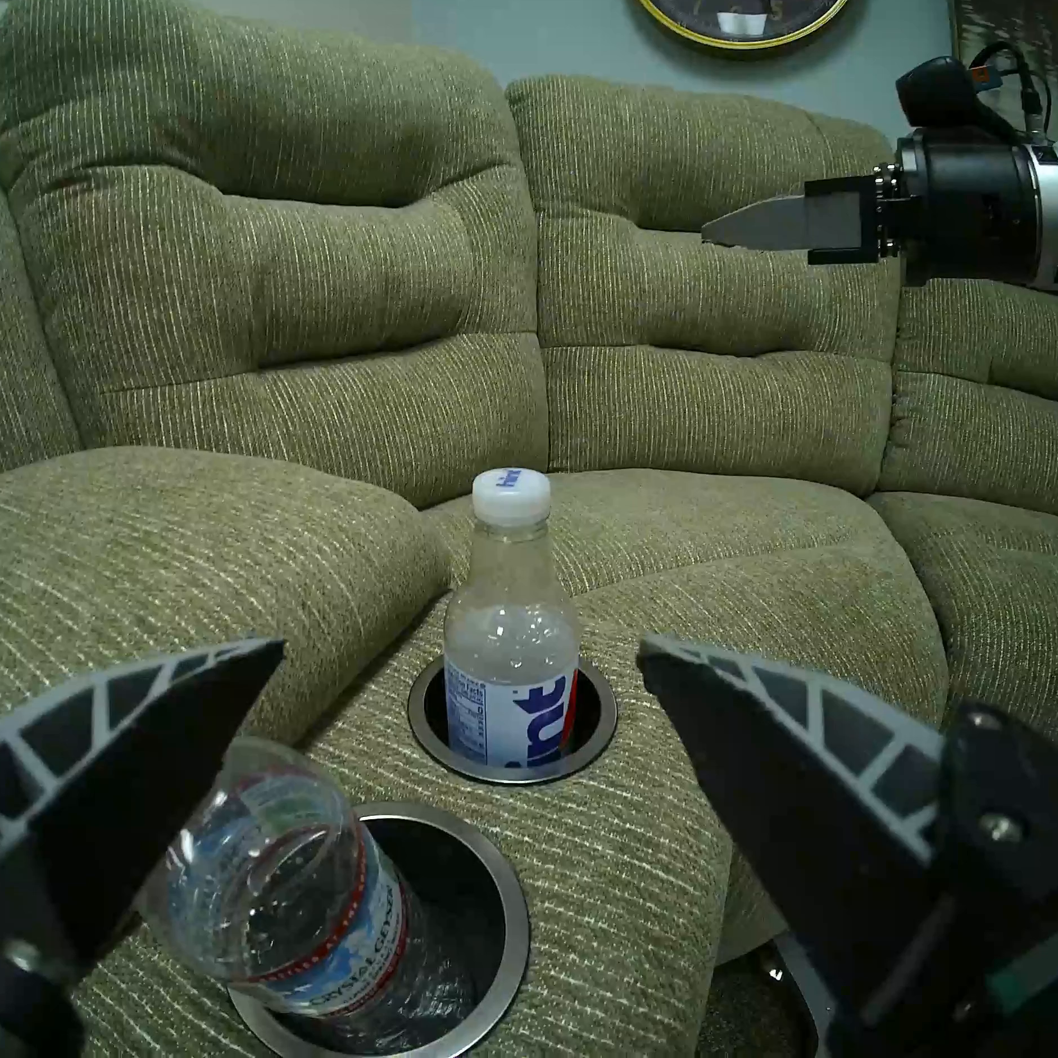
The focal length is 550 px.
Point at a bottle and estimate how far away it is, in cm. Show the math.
Location: (511, 626)
Edges: (445, 618), (577, 618)
Span in the image = 577 - 445 = 132 px
Actual span ~ 6.3 cm
Depth = focal length * actual span / span in the image = 550 * 6.3 / 132 = 26.2 cm
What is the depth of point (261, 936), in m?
0.113
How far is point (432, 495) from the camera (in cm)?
71.2
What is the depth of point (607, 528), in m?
0.598
